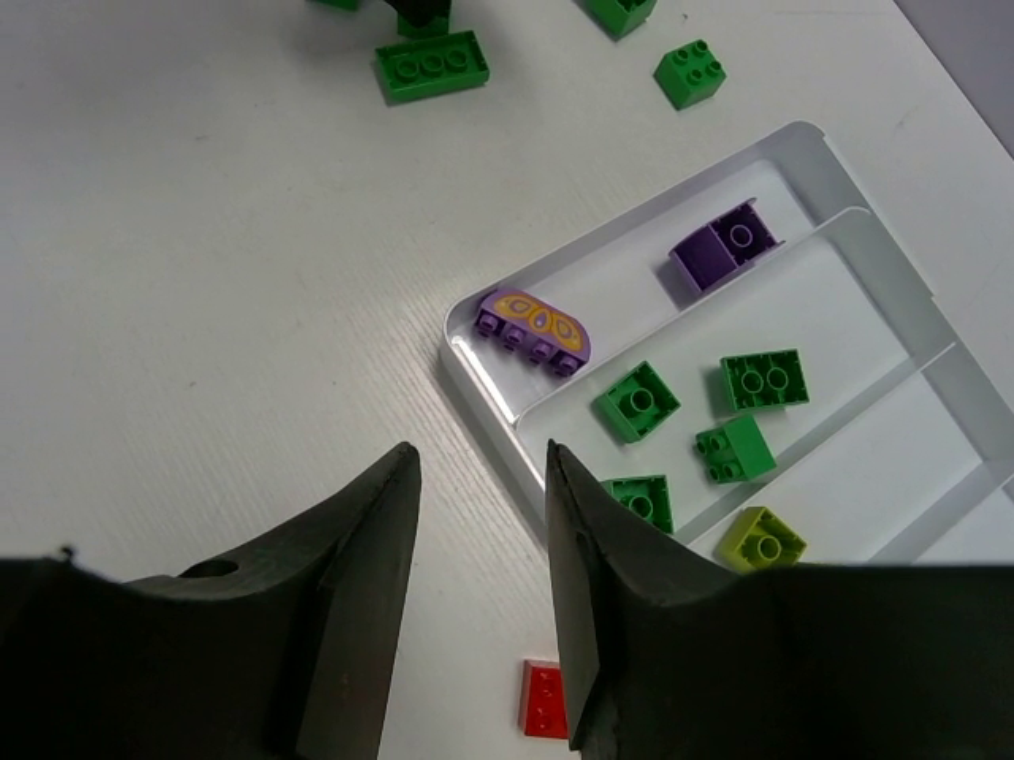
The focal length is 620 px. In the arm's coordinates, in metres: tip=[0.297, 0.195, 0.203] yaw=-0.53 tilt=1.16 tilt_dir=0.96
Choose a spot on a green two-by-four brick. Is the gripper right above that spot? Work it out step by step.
Green two-by-four brick: pixel (431, 67)
Spot straight below the gripper: (430, 513)
Gap right in the picture ≈ -0.012 m
Gap up in the picture ≈ 0.266 m
Picture right, in the arm's axes = (cos(yaw), sin(yaw)) = (cos(-0.53), sin(-0.53)) = (0.863, -0.506)
Picture up, in the arm's axes = (-sin(yaw), cos(yaw)) = (0.506, 0.863)
Move = gap right × picture right + gap up × picture up = -0.012 × (0.863, -0.506) + 0.266 × (0.506, 0.863) = (0.124, 0.236) m
Target = tip + move = (0.297, 0.195) + (0.124, 0.236) = (0.421, 0.431) m
Length of the move = √(0.124² + 0.236²) = 0.267 m
Lined up (within 0.02 m)? 0.267 ≥ 0.02, so no
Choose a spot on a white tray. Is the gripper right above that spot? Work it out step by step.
White tray: pixel (895, 458)
Spot straight below the gripper: (430, 513)
Gap right in the picture ≈ 0.283 m
Gap up in the picture ≈ 0.037 m
Picture right, in the arm's axes = (cos(yaw), sin(yaw)) = (cos(-0.53), sin(-0.53)) = (0.863, -0.506)
Picture up, in the arm's axes = (-sin(yaw), cos(yaw)) = (0.506, 0.863)
Move = gap right × picture right + gap up × picture up = 0.283 × (0.863, -0.506) + 0.037 × (0.506, 0.863) = (0.263, -0.111) m
Target = tip + move = (0.297, 0.195) + (0.263, -0.111) = (0.560, 0.084) m
Length of the move = √(0.263² + (-0.111)²) = 0.285 m
Lined up (within 0.02 m)? 0.285 ≥ 0.02, so no
